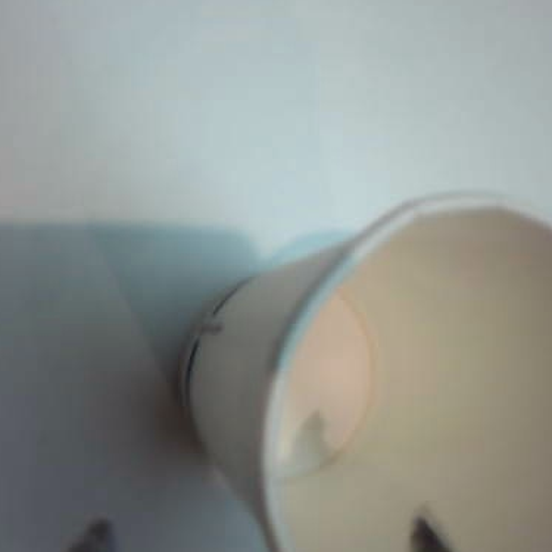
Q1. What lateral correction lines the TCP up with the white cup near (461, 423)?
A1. right: 38 mm

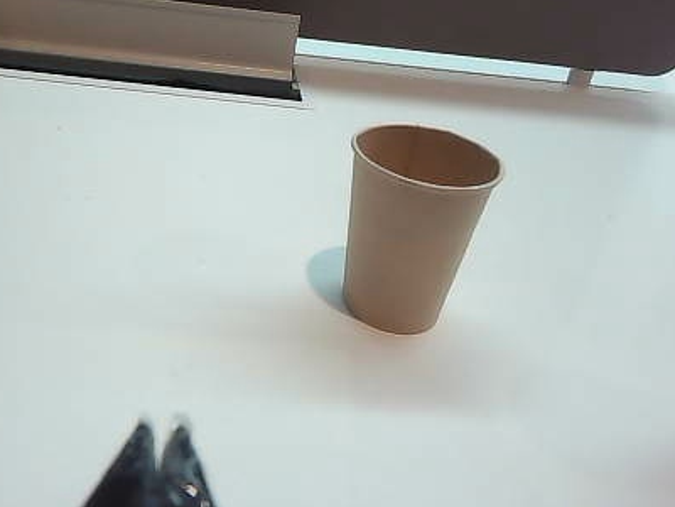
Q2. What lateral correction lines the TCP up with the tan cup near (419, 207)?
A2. right: 93 mm

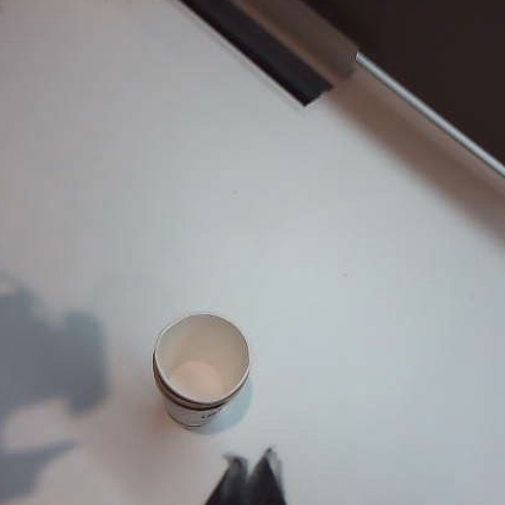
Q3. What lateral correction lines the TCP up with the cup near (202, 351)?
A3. left: 91 mm

